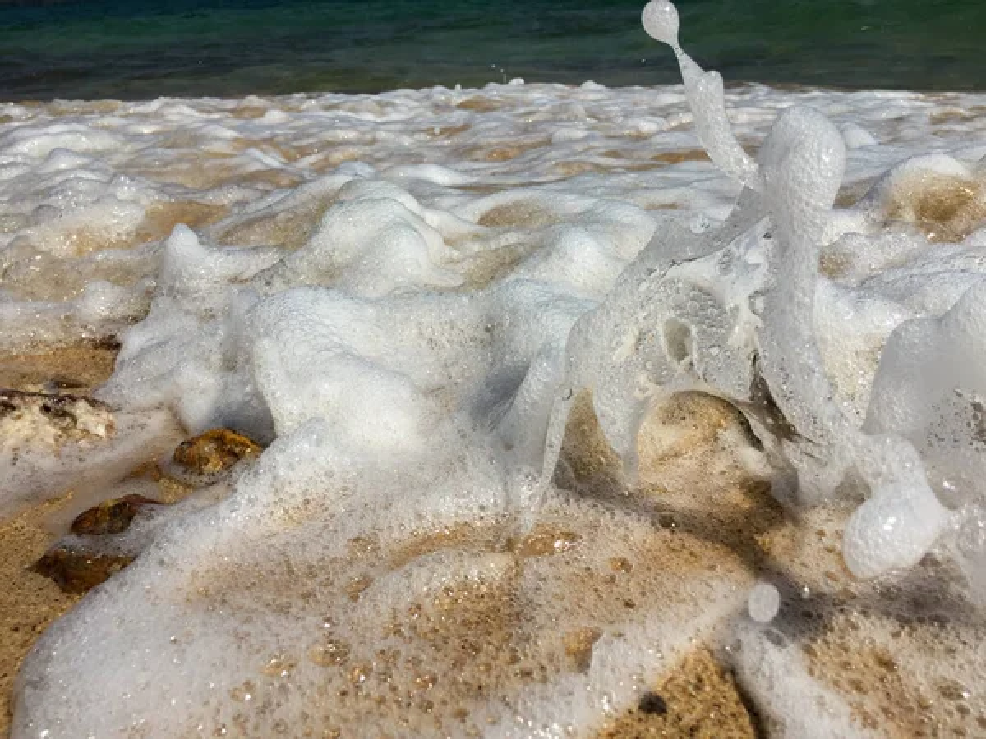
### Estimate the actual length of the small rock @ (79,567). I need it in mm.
55 millimetres

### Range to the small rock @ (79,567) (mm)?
718 millimetres

